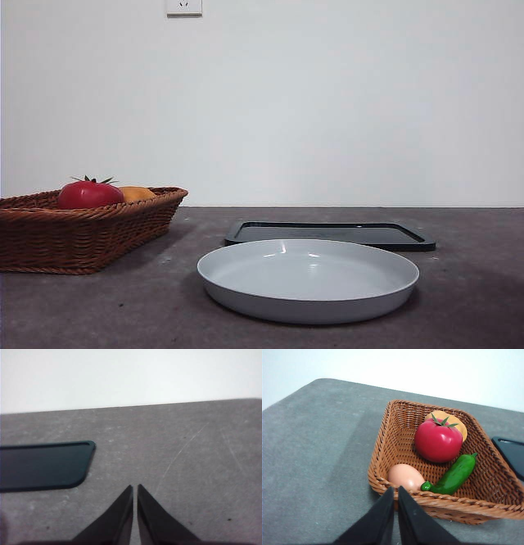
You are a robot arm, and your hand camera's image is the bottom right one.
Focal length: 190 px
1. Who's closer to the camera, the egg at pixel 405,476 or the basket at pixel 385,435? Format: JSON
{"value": "egg"}
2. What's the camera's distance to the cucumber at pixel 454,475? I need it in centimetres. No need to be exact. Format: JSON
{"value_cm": 27}
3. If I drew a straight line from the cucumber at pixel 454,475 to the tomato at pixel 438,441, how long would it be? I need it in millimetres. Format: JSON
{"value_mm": 61}
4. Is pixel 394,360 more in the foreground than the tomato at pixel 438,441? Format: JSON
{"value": false}
